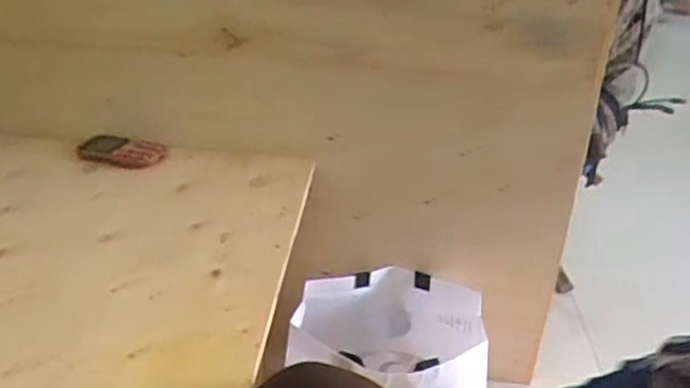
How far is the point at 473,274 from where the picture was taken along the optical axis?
1.157 metres

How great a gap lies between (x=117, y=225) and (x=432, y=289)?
0.544m

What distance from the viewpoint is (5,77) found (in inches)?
50.41

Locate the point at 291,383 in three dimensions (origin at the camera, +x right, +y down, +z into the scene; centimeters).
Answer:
(-4.3, 15.4, 51.0)

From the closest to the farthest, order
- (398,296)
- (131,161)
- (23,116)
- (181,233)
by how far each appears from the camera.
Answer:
(181,233), (131,161), (398,296), (23,116)

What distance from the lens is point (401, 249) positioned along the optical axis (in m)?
1.205

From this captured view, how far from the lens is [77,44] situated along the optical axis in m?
1.163

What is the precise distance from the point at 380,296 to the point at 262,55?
0.458 meters

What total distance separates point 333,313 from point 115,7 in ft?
2.109

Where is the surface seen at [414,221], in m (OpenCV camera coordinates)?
(0.123, 0.050, 1.118)

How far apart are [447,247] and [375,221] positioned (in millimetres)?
145

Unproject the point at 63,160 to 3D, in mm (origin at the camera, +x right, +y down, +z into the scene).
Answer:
(-454, -54, 1015)

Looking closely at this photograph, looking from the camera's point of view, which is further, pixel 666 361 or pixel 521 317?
pixel 521 317

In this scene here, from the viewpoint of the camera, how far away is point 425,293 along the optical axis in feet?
3.562

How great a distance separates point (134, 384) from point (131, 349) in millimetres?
45

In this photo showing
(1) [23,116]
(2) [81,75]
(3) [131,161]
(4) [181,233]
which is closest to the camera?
(4) [181,233]

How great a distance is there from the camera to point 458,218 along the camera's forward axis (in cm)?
111.9

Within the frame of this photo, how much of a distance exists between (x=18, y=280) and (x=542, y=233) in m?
0.803

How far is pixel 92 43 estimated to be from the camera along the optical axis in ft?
3.763

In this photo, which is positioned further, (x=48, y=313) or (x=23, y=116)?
(x=23, y=116)

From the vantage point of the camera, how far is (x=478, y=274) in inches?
45.28

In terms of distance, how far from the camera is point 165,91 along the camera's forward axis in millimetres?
1192

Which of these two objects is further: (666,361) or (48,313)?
(48,313)
